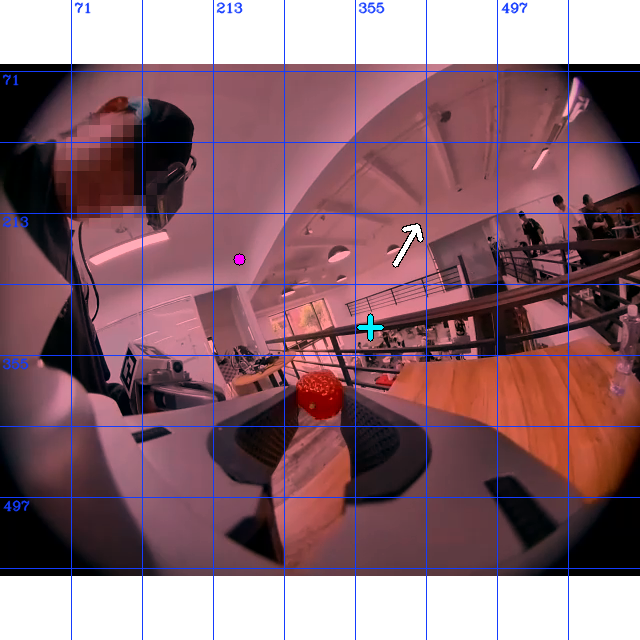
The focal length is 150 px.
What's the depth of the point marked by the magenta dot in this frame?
2.66 meters

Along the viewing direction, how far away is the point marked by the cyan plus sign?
0.90 meters

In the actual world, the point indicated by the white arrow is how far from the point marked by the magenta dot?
5.33 meters

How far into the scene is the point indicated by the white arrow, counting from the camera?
4.08 meters

